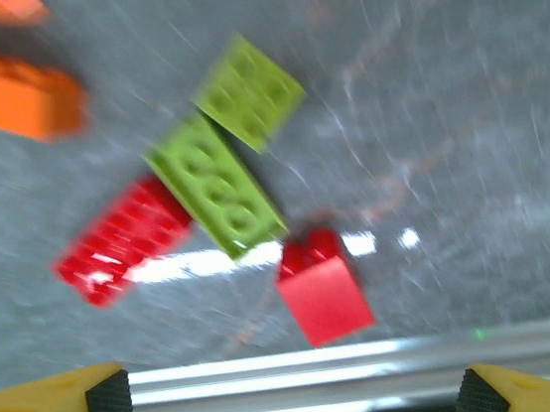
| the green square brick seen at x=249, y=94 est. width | 0.033 metres |
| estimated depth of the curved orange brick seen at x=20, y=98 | 0.142 metres |
